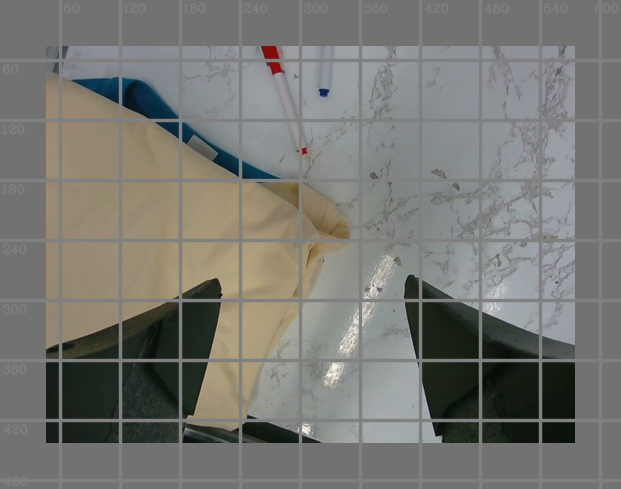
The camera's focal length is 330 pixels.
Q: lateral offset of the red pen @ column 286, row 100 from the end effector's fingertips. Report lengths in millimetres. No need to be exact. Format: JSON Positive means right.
{"right_mm": -24}
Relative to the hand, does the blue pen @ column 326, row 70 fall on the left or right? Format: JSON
{"estimate": "right"}
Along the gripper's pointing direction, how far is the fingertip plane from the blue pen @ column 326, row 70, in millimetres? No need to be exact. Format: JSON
{"estimate_mm": 214}
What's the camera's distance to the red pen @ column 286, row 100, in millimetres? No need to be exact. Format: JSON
{"estimate_mm": 283}
